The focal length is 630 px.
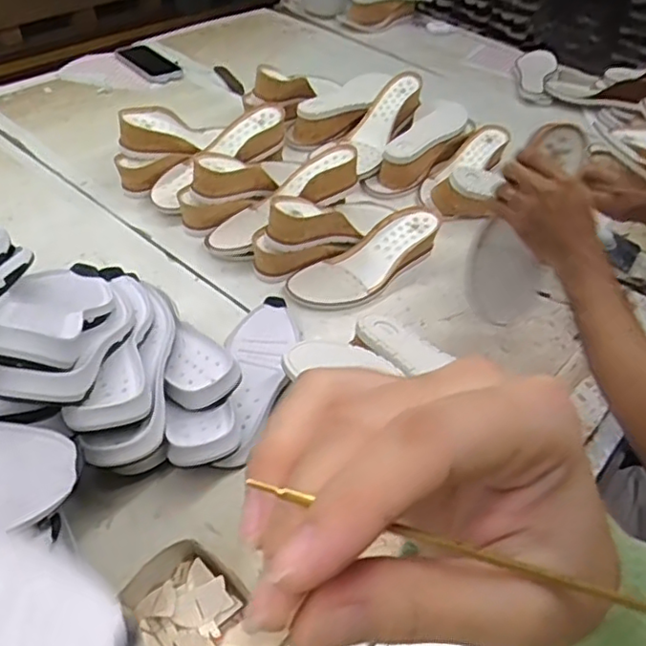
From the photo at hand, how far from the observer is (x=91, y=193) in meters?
1.014

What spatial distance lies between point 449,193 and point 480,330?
0.267 m

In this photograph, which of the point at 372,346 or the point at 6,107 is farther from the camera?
the point at 6,107

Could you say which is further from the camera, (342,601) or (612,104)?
(612,104)

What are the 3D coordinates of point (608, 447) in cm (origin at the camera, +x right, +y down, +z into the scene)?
(34.1, 14.9, 75.4)

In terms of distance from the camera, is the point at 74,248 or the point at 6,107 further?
the point at 6,107

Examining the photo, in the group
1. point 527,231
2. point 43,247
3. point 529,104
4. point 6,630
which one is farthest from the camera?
point 529,104

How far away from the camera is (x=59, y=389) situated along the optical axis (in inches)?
19.73

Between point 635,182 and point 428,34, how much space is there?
741mm

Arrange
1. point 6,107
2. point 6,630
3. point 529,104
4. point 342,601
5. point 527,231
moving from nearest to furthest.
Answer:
point 342,601 < point 6,630 < point 527,231 < point 6,107 < point 529,104

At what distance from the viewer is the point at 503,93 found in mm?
1348

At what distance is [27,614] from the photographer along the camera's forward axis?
32.7 centimetres

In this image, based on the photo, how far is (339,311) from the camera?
2.806 ft

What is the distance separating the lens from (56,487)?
491mm

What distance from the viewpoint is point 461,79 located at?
1412mm

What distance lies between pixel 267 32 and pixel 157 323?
1.117 metres

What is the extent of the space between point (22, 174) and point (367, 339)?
0.665 metres

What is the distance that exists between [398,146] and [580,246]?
465mm

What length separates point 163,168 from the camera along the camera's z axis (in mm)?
1008

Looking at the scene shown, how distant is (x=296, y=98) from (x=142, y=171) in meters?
0.342

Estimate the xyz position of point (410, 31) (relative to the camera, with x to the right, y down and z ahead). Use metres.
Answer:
(0.219, -0.730, 1.574)

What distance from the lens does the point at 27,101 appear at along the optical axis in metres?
1.185

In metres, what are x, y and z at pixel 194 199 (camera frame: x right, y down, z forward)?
(-0.189, -0.182, 0.926)
